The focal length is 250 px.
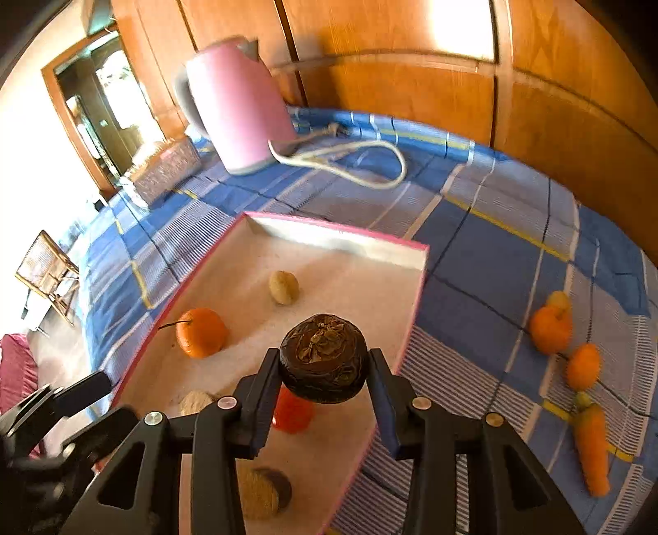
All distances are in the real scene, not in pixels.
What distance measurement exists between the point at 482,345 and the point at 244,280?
0.214 meters

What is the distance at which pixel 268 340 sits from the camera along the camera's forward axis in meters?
0.191

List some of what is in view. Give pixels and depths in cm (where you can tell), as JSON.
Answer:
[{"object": "tomato", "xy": [292, 414], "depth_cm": 13.5}, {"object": "pink tray", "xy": [415, 296]}, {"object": "dark wrinkled fruit", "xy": [324, 357], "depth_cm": 10.4}]

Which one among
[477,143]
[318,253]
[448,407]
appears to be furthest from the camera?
[477,143]

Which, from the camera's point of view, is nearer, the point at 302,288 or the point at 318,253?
the point at 302,288

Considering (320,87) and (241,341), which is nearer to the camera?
(241,341)

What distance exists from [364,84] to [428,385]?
45.4 cm

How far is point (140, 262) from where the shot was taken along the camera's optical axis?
0.313 meters

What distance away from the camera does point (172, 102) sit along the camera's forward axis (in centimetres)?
72.1

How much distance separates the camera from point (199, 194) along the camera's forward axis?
0.391 metres

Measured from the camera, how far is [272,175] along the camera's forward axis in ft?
1.168

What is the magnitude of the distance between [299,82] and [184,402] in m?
0.565

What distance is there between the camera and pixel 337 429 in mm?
143

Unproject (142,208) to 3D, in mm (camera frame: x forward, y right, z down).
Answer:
(439, -405, -177)

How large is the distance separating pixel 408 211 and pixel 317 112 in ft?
1.087

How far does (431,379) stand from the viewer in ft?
0.507

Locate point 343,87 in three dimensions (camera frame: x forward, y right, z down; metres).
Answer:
(0.358, 0.037, -0.366)

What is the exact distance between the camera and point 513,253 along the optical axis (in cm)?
19.8
